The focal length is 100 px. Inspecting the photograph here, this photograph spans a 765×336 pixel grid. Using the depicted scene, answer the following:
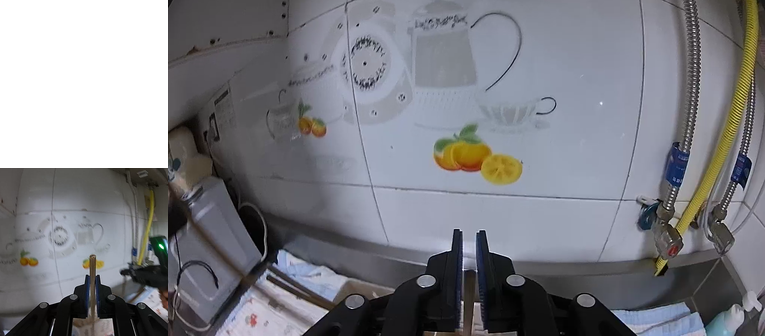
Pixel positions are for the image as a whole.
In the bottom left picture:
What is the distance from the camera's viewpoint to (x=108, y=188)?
361 millimetres

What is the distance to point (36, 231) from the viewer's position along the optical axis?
0.281m

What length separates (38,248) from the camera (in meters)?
0.293

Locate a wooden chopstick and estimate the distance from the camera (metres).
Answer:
[92,264], 0.109 metres

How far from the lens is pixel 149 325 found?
0.130 feet

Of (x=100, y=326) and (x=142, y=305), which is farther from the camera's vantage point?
(x=100, y=326)

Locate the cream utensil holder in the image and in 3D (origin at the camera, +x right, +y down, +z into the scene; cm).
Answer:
(85, 332), at (-0.1, 26.1, 23.7)

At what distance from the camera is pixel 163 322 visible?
37 mm

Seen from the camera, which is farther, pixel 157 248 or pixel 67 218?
pixel 67 218

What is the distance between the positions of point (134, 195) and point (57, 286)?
20.21 inches

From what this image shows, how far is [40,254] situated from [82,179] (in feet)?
1.036

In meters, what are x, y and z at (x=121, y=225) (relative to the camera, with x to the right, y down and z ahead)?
(0.175, -0.128, 0.423)

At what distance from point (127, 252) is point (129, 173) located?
39.8 centimetres

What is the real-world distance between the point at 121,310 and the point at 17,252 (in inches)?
12.60

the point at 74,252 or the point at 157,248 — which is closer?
the point at 157,248

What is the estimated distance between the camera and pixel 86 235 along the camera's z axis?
0.358 meters

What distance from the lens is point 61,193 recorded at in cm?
28.9

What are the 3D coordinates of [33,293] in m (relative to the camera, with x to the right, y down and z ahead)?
(-0.189, 0.153, 0.306)

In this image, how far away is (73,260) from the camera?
13.93 inches
